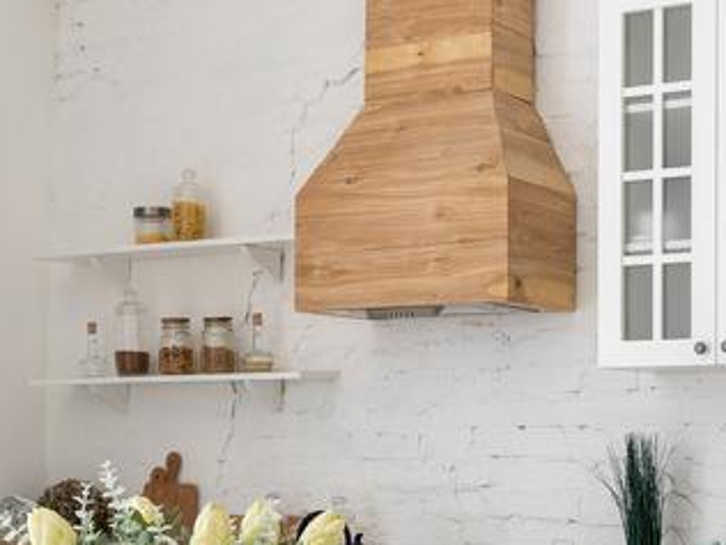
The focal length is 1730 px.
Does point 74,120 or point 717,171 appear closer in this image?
point 717,171

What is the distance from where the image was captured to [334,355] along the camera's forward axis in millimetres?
5134

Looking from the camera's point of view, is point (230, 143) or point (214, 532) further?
point (230, 143)

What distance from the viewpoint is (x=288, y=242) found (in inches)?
199

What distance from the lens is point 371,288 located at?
183 inches

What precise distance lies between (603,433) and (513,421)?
0.90ft

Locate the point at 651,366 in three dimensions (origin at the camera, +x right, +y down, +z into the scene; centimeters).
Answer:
(70, 23, 418)

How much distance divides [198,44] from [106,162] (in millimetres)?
510

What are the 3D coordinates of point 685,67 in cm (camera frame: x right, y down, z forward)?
(78, -49, 417)

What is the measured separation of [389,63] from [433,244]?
57 centimetres

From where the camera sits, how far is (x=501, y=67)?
4618mm

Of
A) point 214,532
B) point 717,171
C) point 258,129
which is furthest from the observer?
point 258,129

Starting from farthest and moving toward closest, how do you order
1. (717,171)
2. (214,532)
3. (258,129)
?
1. (258,129)
2. (717,171)
3. (214,532)

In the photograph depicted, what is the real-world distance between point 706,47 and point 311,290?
1.29 meters

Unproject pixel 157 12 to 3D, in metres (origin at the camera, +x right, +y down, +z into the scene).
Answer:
(-0.66, -0.84, 5.58)

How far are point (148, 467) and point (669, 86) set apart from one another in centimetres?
222

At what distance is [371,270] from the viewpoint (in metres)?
4.65

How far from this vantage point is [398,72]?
4.73m

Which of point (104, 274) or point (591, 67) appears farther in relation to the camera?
point (104, 274)

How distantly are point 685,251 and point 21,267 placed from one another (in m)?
2.42

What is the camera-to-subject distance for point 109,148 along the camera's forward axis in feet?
18.5

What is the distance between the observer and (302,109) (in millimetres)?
5249

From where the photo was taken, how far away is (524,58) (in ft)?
15.6
